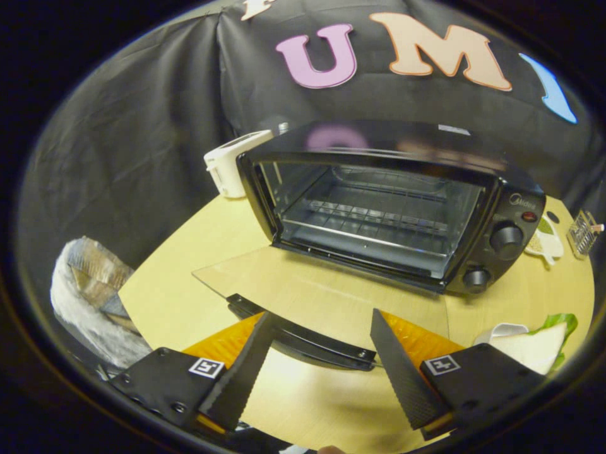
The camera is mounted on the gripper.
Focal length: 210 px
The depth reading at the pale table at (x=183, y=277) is 0.354 meters.
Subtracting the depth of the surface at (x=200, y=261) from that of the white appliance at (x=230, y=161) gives 0.111 meters.
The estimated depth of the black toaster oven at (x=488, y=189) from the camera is 0.105 meters.
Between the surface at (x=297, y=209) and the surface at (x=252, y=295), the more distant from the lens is the surface at (x=297, y=209).
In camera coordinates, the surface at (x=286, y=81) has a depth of 0.567 meters.
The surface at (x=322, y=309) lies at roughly 0.242 meters from the camera.
